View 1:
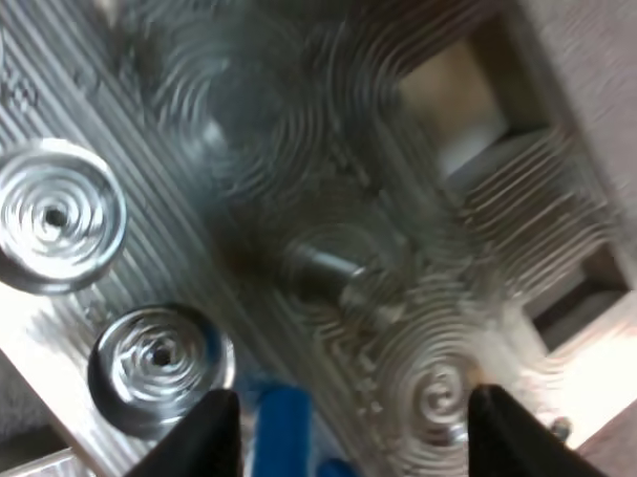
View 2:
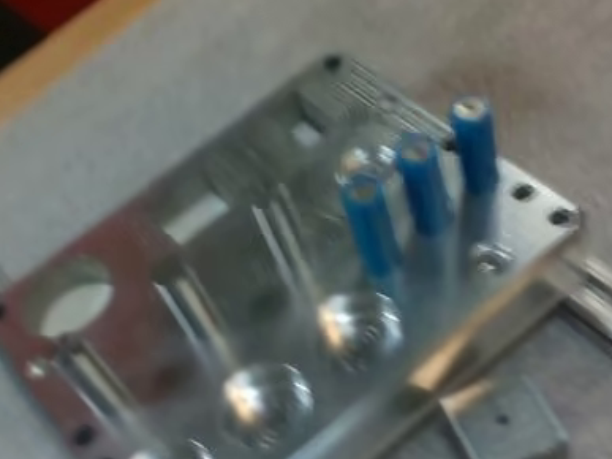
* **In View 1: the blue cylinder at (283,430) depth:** 0.17 m.
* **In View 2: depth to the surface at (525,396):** 0.41 m.
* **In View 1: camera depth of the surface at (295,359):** 0.19 m.
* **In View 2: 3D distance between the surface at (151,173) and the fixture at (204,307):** 0.19 m.
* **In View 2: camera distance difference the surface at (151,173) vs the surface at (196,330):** 0.16 m.
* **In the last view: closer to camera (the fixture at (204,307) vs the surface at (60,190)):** The fixture at (204,307).
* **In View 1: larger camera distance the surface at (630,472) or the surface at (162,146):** The surface at (630,472).
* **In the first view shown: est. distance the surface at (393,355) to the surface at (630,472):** 0.18 m.
